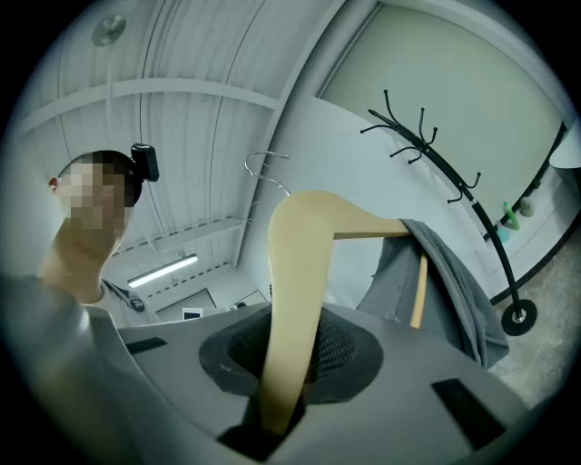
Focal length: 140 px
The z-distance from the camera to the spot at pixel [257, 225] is 2.34 m.
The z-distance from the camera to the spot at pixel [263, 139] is 1.36 m.
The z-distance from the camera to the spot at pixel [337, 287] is 1.52 m.
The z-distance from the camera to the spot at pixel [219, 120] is 1.05 m.
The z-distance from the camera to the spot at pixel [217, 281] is 3.20 m.
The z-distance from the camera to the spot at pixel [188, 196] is 1.46 m.
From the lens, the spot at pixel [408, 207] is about 0.82 m away.
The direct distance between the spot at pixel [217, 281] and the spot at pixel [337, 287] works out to 3.05 m.
